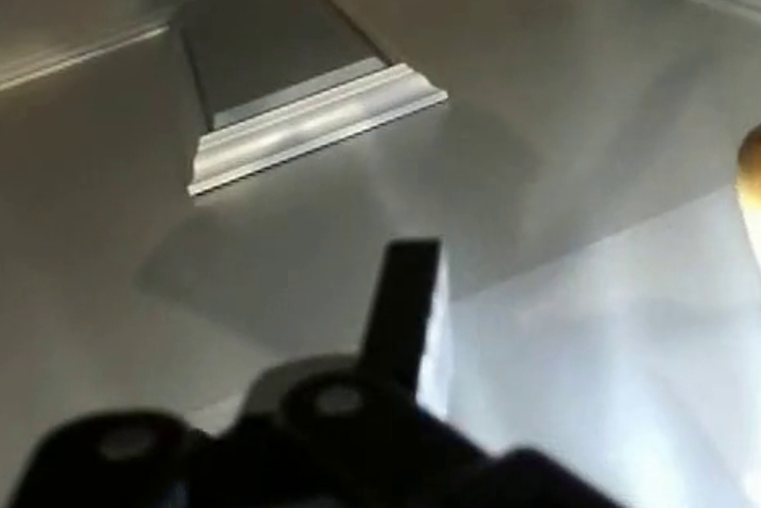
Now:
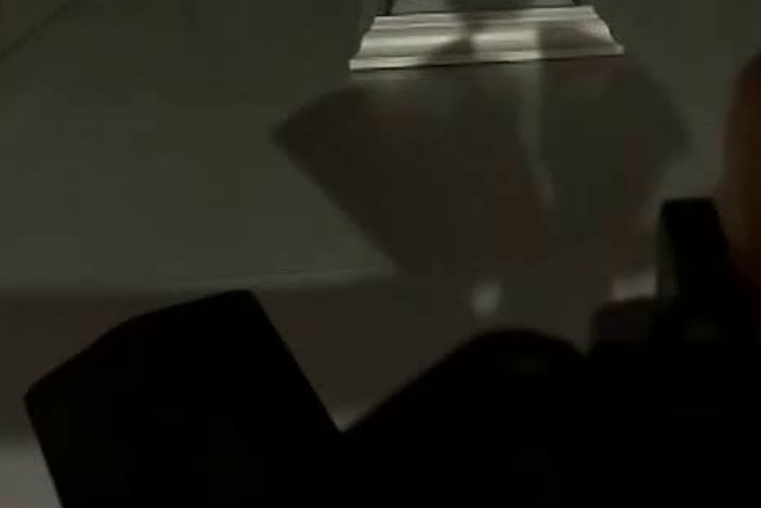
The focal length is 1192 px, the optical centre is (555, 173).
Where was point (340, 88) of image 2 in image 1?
[188, 216]
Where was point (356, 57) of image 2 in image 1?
[194, 182]
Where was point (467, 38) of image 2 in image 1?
[295, 130]
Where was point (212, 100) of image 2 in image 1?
[64, 269]
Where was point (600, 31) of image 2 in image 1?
[420, 84]
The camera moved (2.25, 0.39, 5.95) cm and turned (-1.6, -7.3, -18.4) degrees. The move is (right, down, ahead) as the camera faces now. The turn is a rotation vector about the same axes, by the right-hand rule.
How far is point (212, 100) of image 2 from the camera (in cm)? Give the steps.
Same point in image 1: (64, 269)
Lens distortion: small
With the camera's turn undone = (64, 269) rotated by (1.6, 7.3, 18.4) degrees = (232, 103)
Disparity in x = 232 - 212 = 20 px
Pixels from centre = 232 - 555 = -323 px
Depth = (focal length * move right - pixels from centre * move ahead) / disparity = (1192 * 2.25 - (-323) * 5.95) / 20 = (2682 - (-1921.85)) / 20 = 4603.85 / 20 = 230.2 cm
